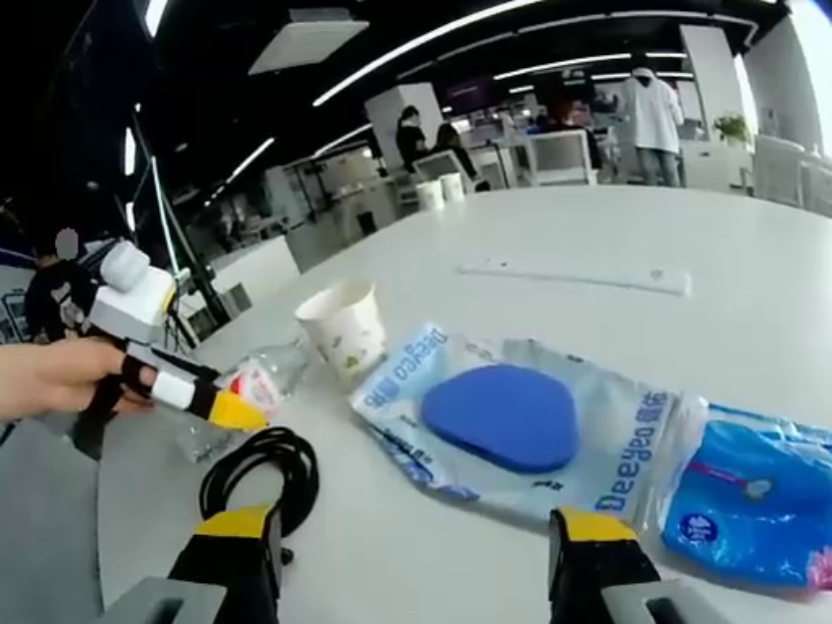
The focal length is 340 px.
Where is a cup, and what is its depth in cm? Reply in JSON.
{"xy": [338, 319], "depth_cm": 24.5}
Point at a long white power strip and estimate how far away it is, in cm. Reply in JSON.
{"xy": [663, 281], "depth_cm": 28.1}
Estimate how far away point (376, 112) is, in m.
4.159
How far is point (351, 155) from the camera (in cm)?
439.3
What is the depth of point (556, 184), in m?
2.014
